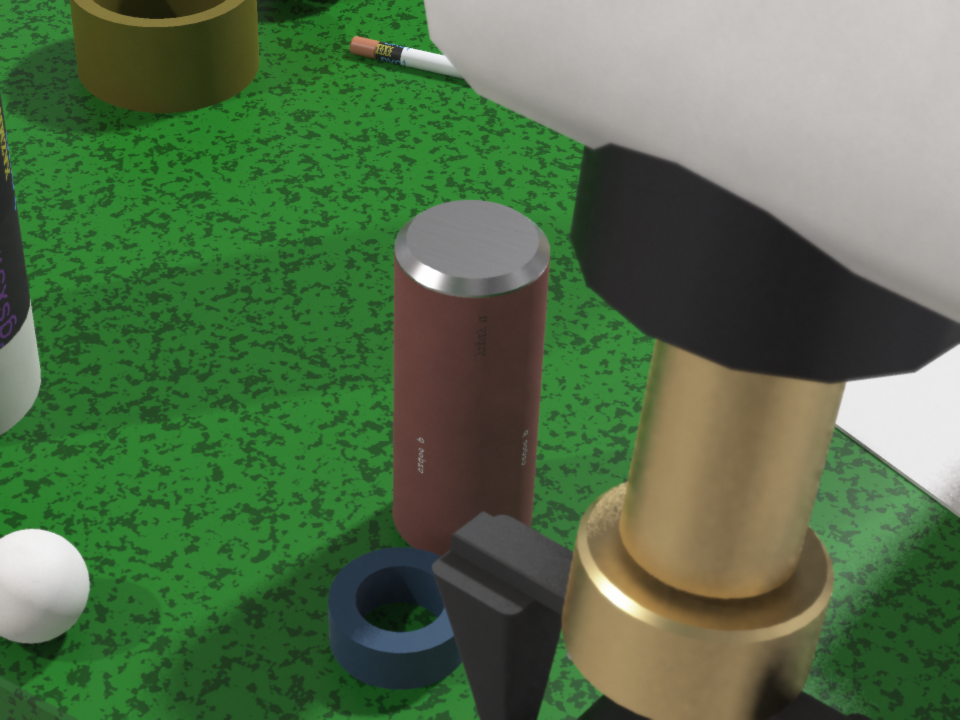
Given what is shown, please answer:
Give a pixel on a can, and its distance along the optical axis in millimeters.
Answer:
(466,368), 667 millimeters

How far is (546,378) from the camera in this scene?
817 mm

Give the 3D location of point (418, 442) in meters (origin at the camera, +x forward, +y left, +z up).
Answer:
(0.697, 0.022, -0.029)

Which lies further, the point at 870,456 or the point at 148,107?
the point at 148,107

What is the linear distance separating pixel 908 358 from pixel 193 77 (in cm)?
64.1

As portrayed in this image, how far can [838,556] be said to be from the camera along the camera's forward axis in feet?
2.436

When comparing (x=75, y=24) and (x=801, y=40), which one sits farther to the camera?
(x=75, y=24)

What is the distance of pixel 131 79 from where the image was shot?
952 mm

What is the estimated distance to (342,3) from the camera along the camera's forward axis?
105.1 cm

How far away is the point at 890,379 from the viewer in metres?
0.821

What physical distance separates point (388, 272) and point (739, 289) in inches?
20.55

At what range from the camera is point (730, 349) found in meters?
0.362

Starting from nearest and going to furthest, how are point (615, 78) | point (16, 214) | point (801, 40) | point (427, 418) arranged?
point (801, 40) → point (615, 78) → point (427, 418) → point (16, 214)

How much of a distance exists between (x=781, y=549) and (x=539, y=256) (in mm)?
257

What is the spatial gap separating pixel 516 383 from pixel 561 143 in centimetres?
29.8

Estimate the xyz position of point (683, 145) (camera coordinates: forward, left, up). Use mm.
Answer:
(342, -35, 37)

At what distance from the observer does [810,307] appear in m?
0.355

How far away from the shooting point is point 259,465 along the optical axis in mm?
771
